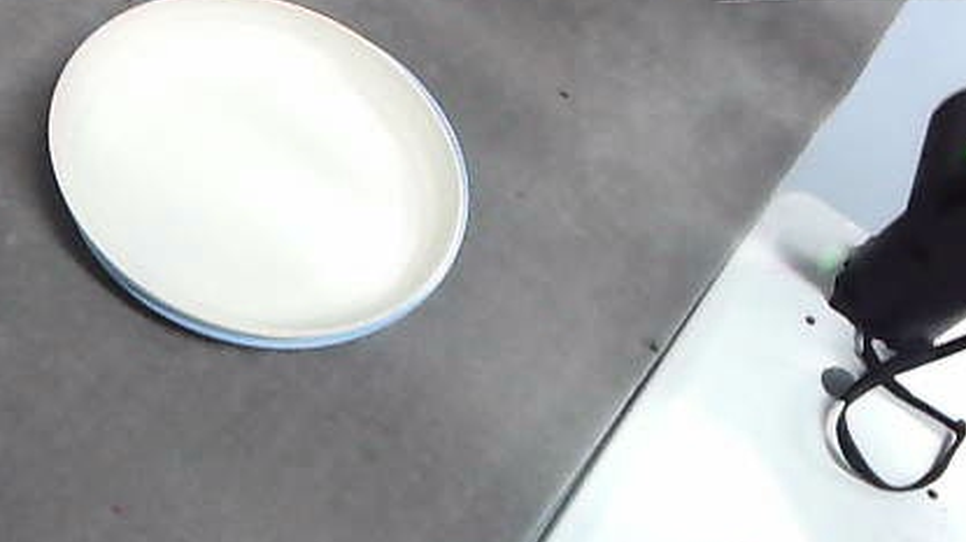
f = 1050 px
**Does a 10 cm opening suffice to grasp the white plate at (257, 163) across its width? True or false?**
false

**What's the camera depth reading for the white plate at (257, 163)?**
53.9 cm

